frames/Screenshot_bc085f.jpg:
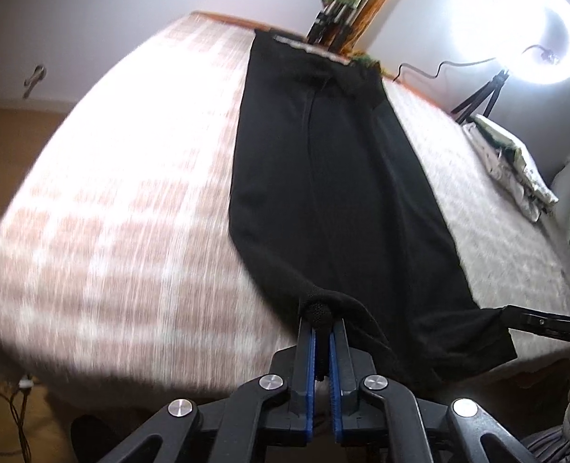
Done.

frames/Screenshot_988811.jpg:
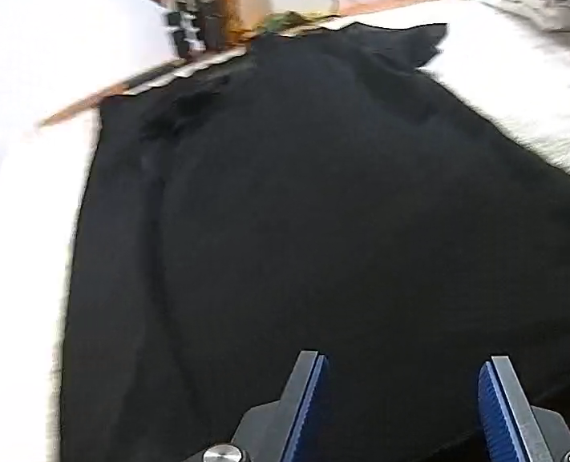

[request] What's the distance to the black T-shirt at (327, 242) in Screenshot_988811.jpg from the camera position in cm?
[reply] 26.2 cm
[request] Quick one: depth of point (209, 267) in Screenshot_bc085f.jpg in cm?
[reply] 17.7 cm
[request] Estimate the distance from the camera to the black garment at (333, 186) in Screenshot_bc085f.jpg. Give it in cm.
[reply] 25.3 cm
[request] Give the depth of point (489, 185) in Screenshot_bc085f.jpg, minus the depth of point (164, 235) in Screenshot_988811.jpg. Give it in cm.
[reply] 13.6 cm
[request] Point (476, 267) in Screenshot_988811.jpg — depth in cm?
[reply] 22.0 cm
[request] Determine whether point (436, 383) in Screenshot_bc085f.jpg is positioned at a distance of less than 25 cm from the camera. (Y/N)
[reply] Y
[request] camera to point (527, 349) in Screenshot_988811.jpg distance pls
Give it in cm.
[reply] 17.6 cm
